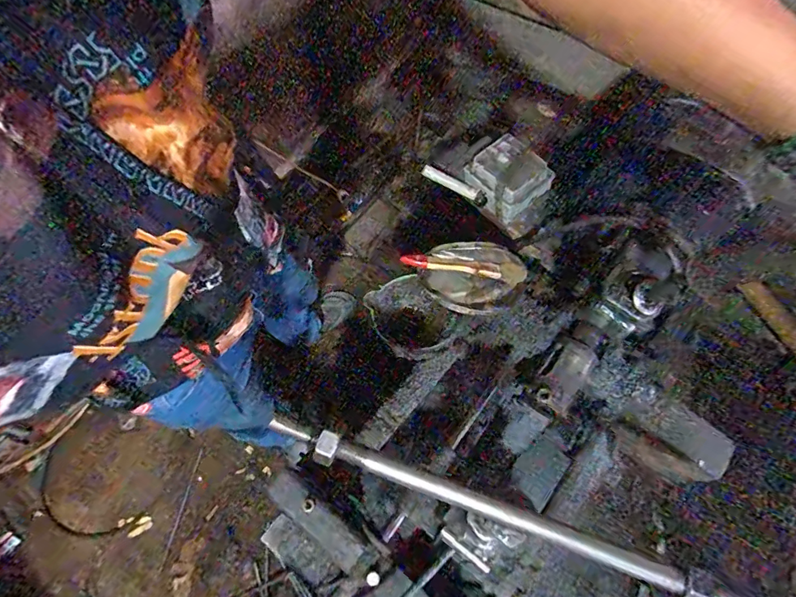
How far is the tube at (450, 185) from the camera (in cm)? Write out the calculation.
Opposite edges: (422, 168), (480, 198)
Physical size parallel to the image plane ≈ 11.9 cm
Size in pixels = √((480 - 422)² + (198 - 168)²) = 65 px
Focal length ≈ 450 px
Depth = focal length × physical size / size in pixels = 450 × 11.9 / 65 = 82.4 cm
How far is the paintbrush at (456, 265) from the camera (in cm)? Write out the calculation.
Opposite edges: (399, 257), (501, 272)
Physical size parallel to the image plane ≈ 14.6 cm
Size in pixels = √((501 - 399)² + (272 - 257)²) = 103 px
Depth = focal length × physical size / size in pixels = 450 × 14.6 / 103 = 63.8 cm
